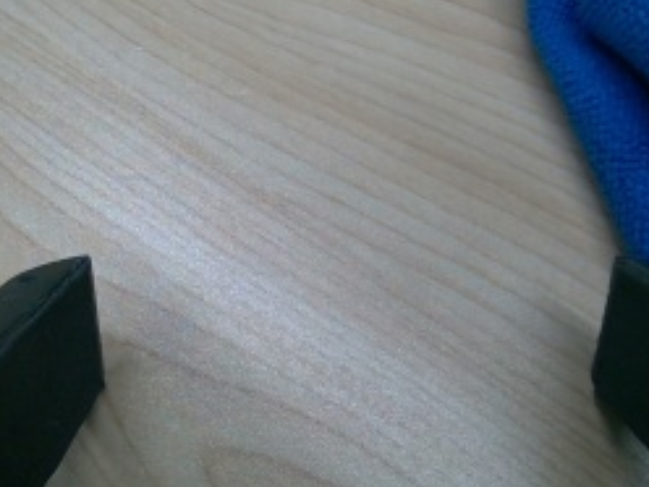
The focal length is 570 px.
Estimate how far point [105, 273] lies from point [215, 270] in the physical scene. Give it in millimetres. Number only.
21
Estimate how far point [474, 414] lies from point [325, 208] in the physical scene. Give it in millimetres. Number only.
48
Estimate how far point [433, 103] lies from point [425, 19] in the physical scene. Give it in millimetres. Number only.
27
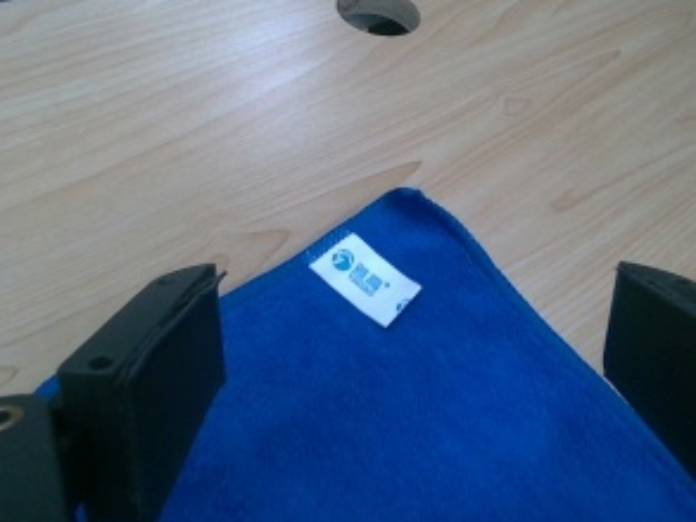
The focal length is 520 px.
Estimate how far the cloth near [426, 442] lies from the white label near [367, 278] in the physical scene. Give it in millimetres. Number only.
59
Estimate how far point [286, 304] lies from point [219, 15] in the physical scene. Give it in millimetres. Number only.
180
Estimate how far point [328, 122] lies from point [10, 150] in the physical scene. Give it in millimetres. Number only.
130
